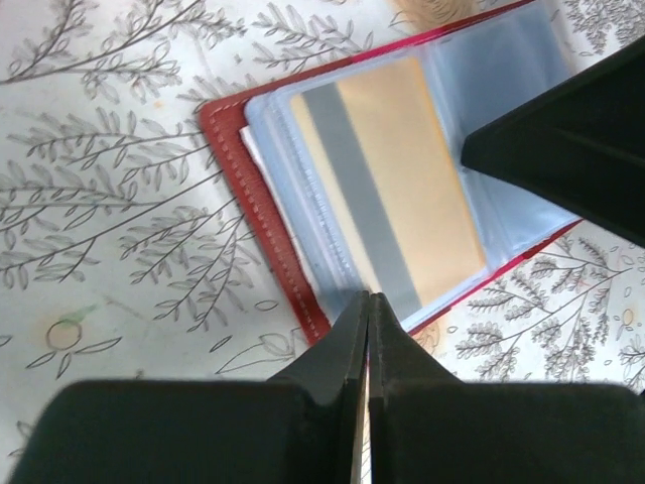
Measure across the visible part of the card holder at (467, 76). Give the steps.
Physical size ≈ 9.5 cm
Edge pixels: (393, 53), (472, 287)
Apparent size = √((472 − 393)² + (287 − 53)²) = 247 px
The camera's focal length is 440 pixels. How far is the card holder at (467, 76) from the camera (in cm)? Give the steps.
Distance = focal length × physical size / apparent size = 440 × 9.5 / 247 = 16.9 cm
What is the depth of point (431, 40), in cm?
17.1
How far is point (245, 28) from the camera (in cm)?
14.2
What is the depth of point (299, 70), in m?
0.150
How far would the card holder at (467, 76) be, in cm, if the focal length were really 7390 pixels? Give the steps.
Distance = focal length × physical size / apparent size = 7390 × 9.5 / 247 = 284.2 cm
